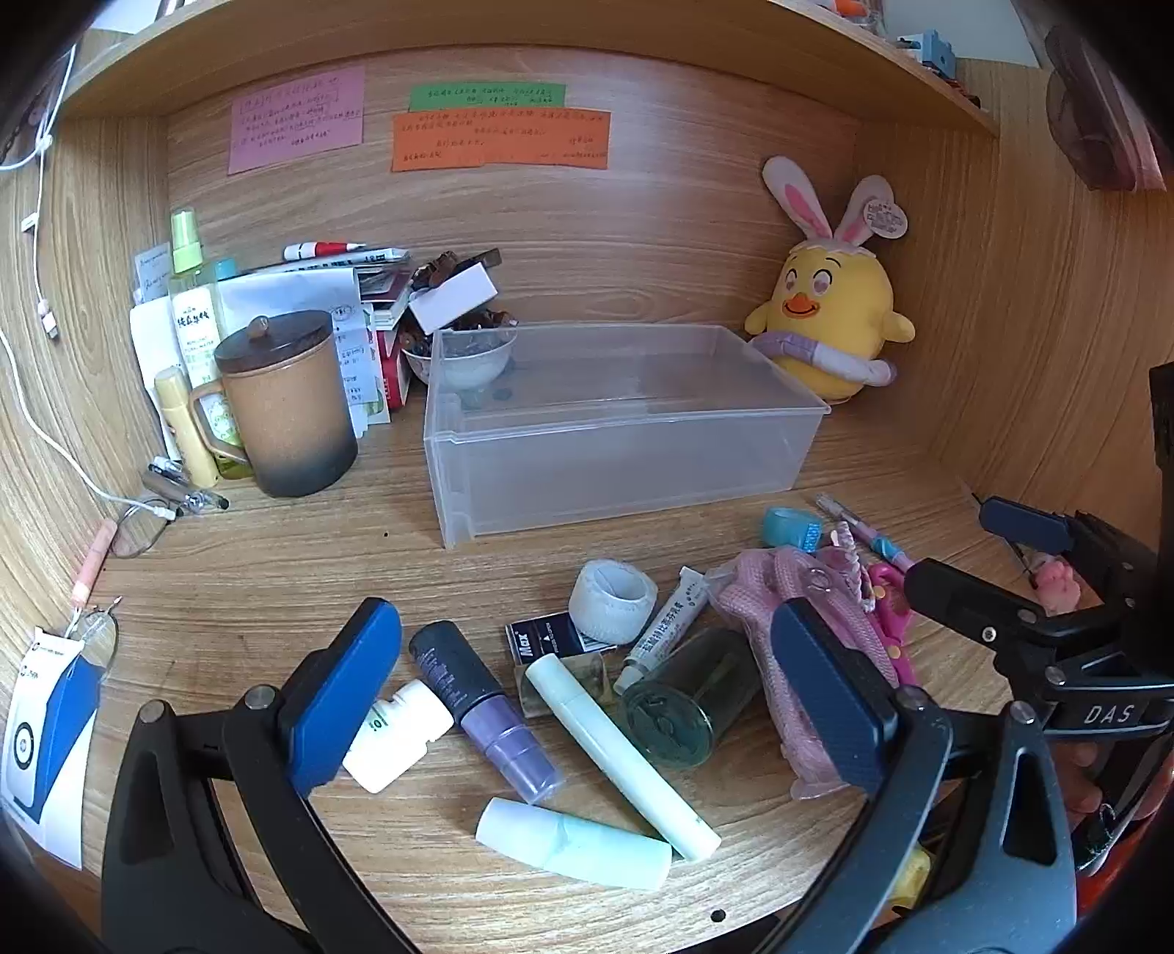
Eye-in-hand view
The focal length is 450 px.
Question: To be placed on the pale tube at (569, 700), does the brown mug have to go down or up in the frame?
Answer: down

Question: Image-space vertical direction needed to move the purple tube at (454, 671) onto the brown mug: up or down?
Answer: up

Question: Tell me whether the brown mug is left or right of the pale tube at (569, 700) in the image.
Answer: left

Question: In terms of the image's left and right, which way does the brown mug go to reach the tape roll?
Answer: right

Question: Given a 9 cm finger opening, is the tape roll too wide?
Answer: no

